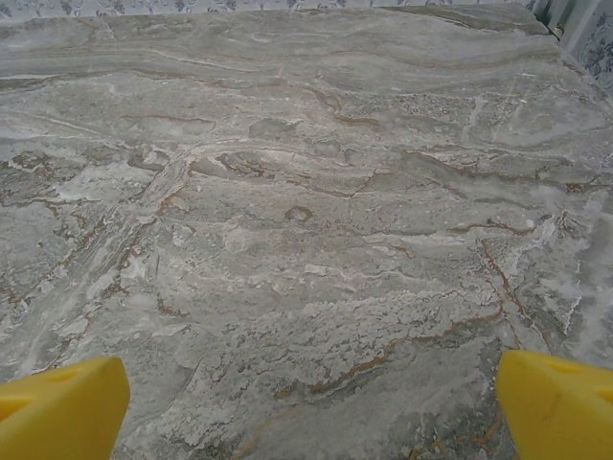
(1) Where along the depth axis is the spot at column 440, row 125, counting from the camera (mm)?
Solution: about 250 mm
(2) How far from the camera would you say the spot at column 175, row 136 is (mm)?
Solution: about 245 mm
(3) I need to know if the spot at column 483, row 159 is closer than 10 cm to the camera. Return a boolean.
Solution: false
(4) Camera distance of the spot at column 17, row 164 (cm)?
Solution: about 23.1 cm
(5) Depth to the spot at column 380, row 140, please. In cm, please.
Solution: about 24.1 cm
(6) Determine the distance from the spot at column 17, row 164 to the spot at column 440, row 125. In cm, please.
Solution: about 27.2 cm
